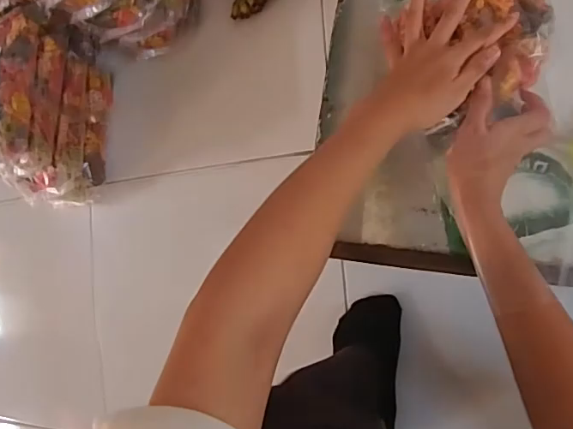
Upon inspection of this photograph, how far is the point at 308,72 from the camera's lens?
719mm

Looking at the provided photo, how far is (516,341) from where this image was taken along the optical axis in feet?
1.092

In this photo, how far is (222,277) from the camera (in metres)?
0.285

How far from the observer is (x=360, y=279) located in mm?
681

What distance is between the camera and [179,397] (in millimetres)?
239

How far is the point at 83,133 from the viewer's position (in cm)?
74.3

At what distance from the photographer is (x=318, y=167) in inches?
13.46

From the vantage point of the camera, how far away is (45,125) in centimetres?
66.8

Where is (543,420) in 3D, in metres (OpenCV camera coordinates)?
(0.166, 0.141, 0.302)

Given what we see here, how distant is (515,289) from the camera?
0.337 meters
